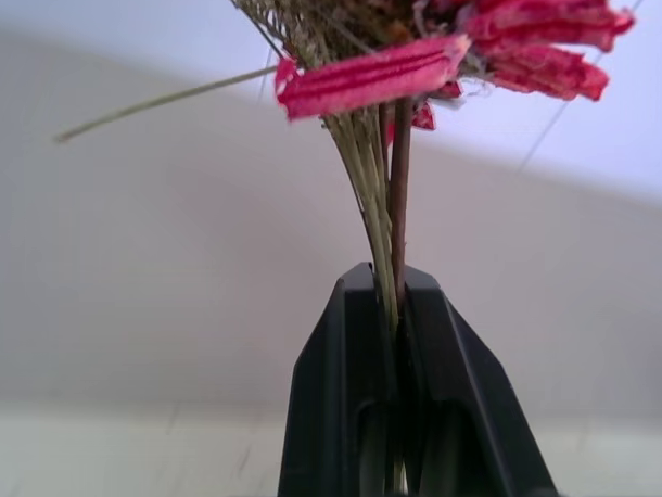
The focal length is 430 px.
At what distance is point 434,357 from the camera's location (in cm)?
6.5

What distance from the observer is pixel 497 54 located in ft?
0.225

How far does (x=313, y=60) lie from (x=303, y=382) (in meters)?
0.056

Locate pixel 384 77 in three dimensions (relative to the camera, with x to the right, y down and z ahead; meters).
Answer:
(0.008, -0.025, 0.063)

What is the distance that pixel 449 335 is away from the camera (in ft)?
0.222

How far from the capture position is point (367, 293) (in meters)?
0.075

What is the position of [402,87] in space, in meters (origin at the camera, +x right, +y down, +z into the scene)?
(0.011, -0.024, 0.064)

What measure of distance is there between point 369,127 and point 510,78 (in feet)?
0.084

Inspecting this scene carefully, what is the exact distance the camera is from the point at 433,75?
0.064 m

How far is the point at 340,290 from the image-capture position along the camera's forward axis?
0.251ft

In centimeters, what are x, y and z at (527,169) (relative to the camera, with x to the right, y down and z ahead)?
(29.4, -11.8, 63.1)

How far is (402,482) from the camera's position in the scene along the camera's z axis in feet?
0.228

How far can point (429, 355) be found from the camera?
6.5 centimetres

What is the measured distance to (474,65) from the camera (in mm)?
72

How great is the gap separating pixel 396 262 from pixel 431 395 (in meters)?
0.023

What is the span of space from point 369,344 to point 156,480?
0.724 ft

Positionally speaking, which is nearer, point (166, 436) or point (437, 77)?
point (437, 77)

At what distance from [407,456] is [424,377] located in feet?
0.051

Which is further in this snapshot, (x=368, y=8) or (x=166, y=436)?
(x=166, y=436)
